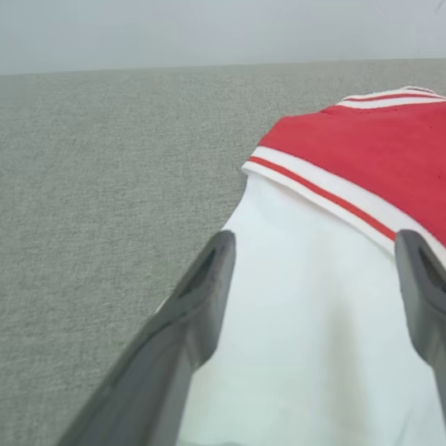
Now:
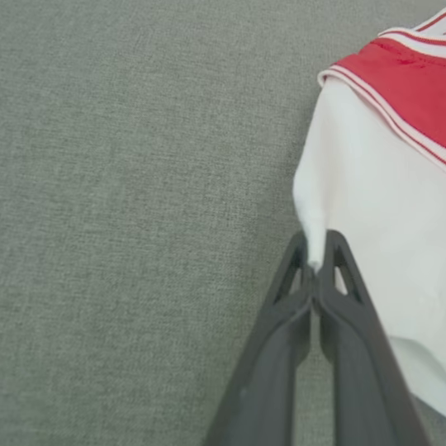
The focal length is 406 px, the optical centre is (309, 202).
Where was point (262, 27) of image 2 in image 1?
[115, 223]
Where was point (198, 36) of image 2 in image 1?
[20, 275]
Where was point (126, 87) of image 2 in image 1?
out of view
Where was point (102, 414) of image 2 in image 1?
out of view
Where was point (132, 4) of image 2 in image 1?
out of view
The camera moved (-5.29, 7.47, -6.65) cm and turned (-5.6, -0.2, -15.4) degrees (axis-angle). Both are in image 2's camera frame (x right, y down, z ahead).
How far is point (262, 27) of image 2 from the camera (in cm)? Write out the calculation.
In image 1: (115, 223)
Lens distortion: small
With the camera's turn undone = (115, 223) rotated by (5.6, 0.2, 15.4) degrees = (122, 131)
Parallax in x = 122 − 262 = -140 px
Pixels from centre = 122 − 309 = -187 px
Depth = (focal length × move right − pixels from centre × move ahead) ÷ parallax = (406 × (-5.29) − (-187) × (-6.65)) ÷ (-140) = (-2147.74 − 1243.55) ÷ (-140) = -3391.29 ÷ (-140) = 24.2 cm
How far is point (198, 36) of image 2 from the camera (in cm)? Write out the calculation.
In image 1: (20, 275)
Lens distortion: too large to triangulate
Depth by eye ≈ 22.3 cm
